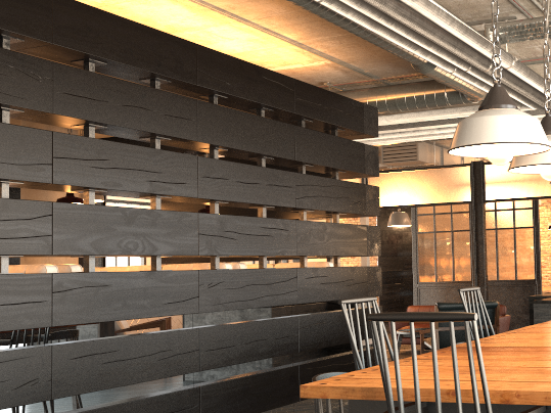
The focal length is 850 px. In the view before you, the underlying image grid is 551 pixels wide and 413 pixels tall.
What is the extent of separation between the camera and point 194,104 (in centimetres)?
600

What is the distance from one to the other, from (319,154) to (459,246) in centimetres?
692

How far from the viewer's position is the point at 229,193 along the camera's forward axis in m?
6.26

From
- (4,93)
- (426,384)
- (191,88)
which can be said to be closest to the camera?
(426,384)

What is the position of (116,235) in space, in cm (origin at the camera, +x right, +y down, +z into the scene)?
(-91, 17, 533)

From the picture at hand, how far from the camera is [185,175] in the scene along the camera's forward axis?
5875 millimetres

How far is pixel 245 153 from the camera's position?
260 inches

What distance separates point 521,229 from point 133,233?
897 cm

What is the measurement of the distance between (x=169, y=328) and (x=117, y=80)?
160 centimetres

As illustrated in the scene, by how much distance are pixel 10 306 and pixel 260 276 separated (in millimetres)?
2184

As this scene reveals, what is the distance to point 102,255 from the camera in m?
5.23

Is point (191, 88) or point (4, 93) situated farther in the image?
point (191, 88)

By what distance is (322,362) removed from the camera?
7.18m

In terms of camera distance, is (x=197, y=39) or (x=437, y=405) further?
(x=197, y=39)

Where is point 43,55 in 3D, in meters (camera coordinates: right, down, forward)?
(-1.30, -0.87, 5.29)

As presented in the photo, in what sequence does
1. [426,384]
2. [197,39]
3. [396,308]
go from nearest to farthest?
[426,384], [197,39], [396,308]

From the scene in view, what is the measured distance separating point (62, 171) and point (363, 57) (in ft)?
11.7

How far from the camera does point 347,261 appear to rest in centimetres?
1903

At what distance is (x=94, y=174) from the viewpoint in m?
5.22

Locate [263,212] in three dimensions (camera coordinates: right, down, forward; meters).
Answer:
(-0.07, 0.04, 6.81)

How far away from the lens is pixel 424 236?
551 inches

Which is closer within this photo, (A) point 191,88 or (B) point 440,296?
(A) point 191,88

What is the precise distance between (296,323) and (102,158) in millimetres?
2330
